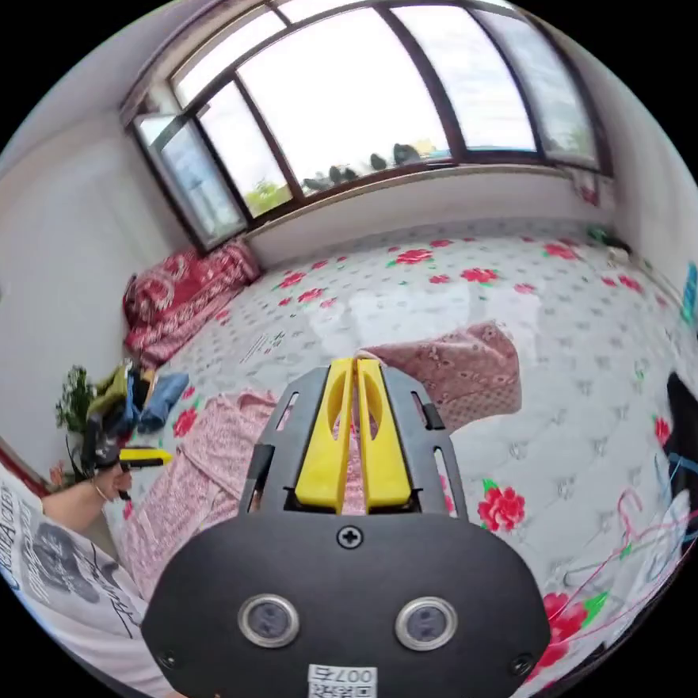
- Could you check if the spot at (509,509) is closer to the camera than 400mm? (yes/no)
= yes
- Give the range difference of the spot at (322,354) relative to the spot at (239,441). I need it in millimetres. Digits only.
= 184
- Depth-wise, which is further back, the spot at (520,475) or the spot at (511,279)?
= spot at (511,279)
- How far away does the spot at (261,206) sit from the point where this was shot, in millimetres? Digits only.
= 1547
